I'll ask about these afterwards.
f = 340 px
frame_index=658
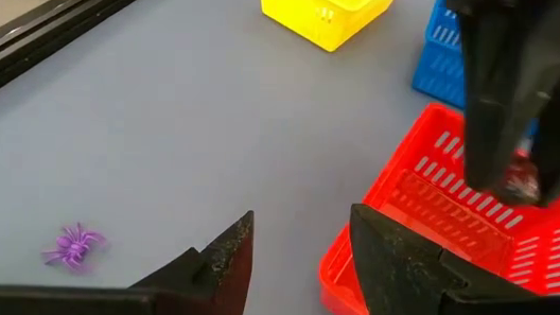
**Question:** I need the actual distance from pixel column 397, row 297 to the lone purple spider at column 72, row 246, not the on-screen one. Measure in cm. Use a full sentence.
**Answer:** The straight-line distance between pixel column 397, row 297 and the lone purple spider at column 72, row 246 is 18.5cm.

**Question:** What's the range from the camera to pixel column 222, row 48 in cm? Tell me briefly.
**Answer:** Pixel column 222, row 48 is at a depth of 32.0cm.

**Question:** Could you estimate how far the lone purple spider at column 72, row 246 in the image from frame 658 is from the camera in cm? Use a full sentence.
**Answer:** The z-distance from the camera to the lone purple spider at column 72, row 246 in the image from frame 658 is 18.9cm.

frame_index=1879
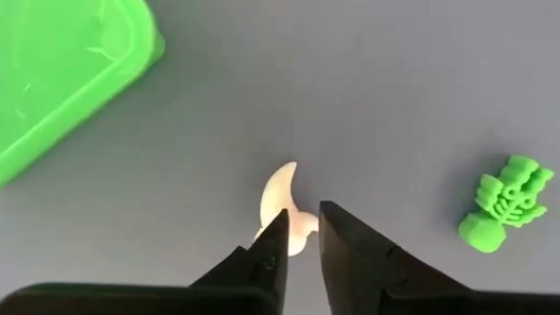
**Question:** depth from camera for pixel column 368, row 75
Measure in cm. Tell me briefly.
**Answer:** Pixel column 368, row 75 lies at roughly 11.9cm from the camera.

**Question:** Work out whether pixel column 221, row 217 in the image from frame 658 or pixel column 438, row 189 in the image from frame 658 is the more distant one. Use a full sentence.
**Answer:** Of the pair pixel column 221, row 217 in the image from frame 658 and pixel column 438, row 189 in the image from frame 658, the one farther out is pixel column 438, row 189 in the image from frame 658.

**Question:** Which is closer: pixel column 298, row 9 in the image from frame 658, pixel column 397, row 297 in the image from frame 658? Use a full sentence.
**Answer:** Of pixel column 298, row 9 in the image from frame 658 and pixel column 397, row 297 in the image from frame 658, the camera is closer to pixel column 397, row 297 in the image from frame 658.

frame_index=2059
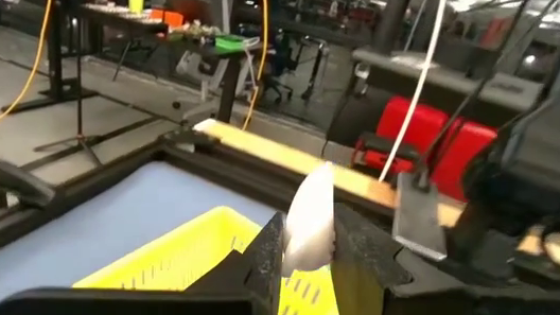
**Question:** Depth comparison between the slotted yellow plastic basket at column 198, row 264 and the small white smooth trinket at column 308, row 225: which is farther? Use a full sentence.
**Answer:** Ranking the slotted yellow plastic basket at column 198, row 264 and the small white smooth trinket at column 308, row 225 by depth, the farther comes out as the slotted yellow plastic basket.

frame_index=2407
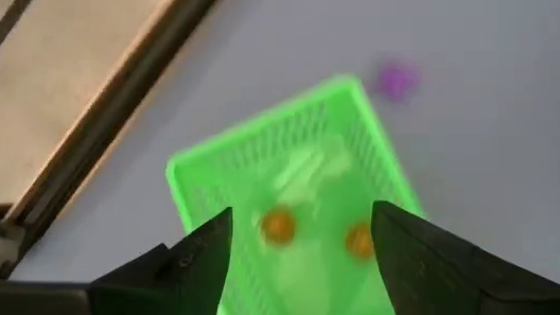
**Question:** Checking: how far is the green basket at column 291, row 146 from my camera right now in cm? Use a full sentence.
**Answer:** Relative to the camera, the green basket at column 291, row 146 sits at a depth of 23.5cm.

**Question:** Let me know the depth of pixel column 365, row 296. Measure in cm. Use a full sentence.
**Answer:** The image puts pixel column 365, row 296 at a depth of 22.1cm.

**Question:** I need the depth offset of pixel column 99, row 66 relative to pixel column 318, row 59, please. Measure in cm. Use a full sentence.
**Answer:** The depth of pixel column 99, row 66 exceeds that of pixel column 318, row 59 by 95.4cm.

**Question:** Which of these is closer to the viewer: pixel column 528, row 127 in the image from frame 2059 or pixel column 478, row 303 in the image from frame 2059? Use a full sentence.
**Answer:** Between pixel column 528, row 127 in the image from frame 2059 and pixel column 478, row 303 in the image from frame 2059, the one closer to the camera is pixel column 478, row 303 in the image from frame 2059.

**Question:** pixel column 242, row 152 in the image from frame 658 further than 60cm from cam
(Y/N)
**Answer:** N

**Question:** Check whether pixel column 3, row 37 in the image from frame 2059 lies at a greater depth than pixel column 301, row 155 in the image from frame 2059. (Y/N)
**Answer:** Y

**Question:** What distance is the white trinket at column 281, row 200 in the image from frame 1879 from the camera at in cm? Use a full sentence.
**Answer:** The image puts the white trinket at column 281, row 200 in the image from frame 1879 at a depth of 12.7cm.

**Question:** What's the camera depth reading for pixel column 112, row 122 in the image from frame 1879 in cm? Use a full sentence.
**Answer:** The camera is separated from pixel column 112, row 122 in the image from frame 1879 by 12.0cm.

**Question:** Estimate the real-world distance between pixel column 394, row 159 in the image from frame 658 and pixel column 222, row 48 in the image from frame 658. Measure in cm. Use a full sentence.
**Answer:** The distance separating pixel column 394, row 159 in the image from frame 658 and pixel column 222, row 48 in the image from frame 658 is roughly 20.0cm.

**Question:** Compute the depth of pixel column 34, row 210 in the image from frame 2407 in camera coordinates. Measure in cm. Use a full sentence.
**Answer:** Pixel column 34, row 210 in the image from frame 2407 is at a depth of 25.8cm.

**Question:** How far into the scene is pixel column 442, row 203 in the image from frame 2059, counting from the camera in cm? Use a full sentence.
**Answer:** The z-distance from the camera to pixel column 442, row 203 in the image from frame 2059 is 47.9cm.

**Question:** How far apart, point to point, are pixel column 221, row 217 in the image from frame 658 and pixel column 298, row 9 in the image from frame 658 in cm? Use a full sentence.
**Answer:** Measured point to point, pixel column 221, row 217 in the image from frame 658 and pixel column 298, row 9 in the image from frame 658 are 21.4cm apart.

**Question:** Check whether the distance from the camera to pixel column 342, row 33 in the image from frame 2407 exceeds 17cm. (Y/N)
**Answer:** Y

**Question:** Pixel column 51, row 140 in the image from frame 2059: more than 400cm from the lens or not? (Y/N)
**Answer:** N

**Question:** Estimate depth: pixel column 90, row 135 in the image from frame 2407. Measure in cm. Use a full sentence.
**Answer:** The scene depth at pixel column 90, row 135 in the image from frame 2407 is 25.9cm.

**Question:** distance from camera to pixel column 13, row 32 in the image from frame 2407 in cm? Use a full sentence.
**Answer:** Along the camera's viewing axis, pixel column 13, row 32 in the image from frame 2407 is 126.4cm out.

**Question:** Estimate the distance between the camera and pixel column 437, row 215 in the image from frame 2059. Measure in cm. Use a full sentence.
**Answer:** The camera is separated from pixel column 437, row 215 in the image from frame 2059 by 41.1cm.

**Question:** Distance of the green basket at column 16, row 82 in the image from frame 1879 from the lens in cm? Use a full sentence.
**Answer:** The green basket at column 16, row 82 in the image from frame 1879 is at a depth of 11.7cm.

